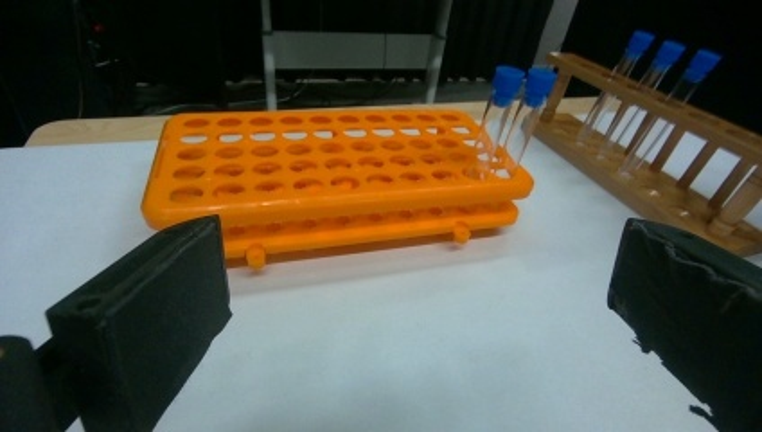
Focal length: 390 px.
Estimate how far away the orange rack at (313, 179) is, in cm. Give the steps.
True size ≈ 23.8 cm
Opposite edges: (146, 191), (530, 183)
Apparent size = √((530 - 146)² + (191 - 183)²) = 384 px
Distance = focal length · true size / apparent size = 390 · 23.8 / 384 = 24.2 cm
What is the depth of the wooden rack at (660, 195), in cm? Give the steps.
True size ≈ 8.9 cm
Opposite edges: (631, 207), (676, 105)
Apparent size = √((676 - 631)² + (207 - 105)²) = 111 px
Distance = focal length · true size / apparent size = 390 · 8.9 / 111 = 31.3 cm
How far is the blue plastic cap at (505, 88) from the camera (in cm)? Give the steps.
True size ≈ 2.2 cm
Opposite edges: (500, 104), (512, 66)
Apparent size = √((512 - 500)² + (104 - 66)²) = 40 px
Distance = focal length · true size / apparent size = 390 · 2.2 / 40 = 21.5 cm
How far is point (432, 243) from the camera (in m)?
0.28
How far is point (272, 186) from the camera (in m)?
0.23
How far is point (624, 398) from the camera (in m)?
0.20
